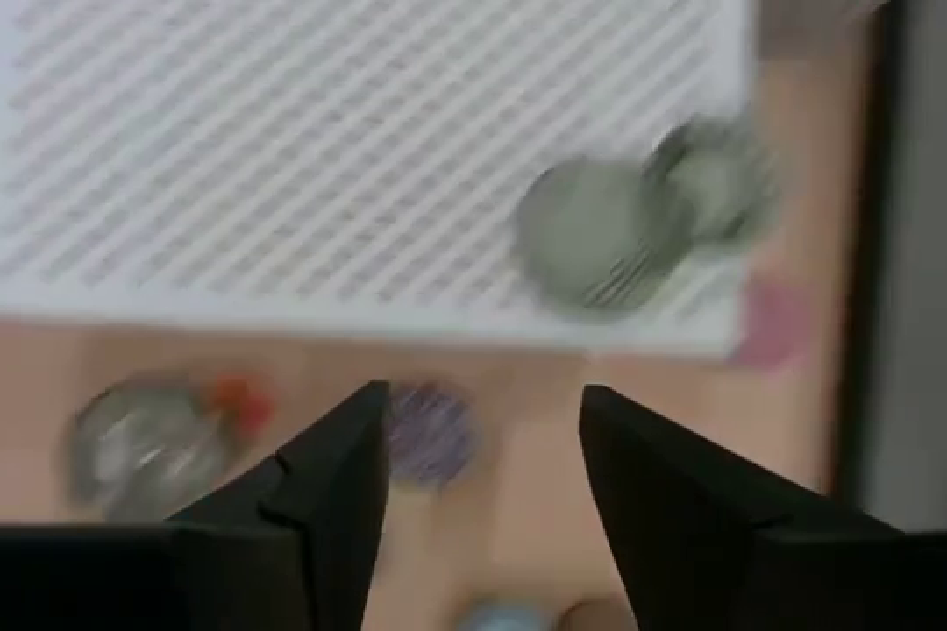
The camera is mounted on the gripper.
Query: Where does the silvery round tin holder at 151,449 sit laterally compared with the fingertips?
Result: Left: 15.6 cm.
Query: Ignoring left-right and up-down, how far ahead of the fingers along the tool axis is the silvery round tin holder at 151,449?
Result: About 14.7 cm.
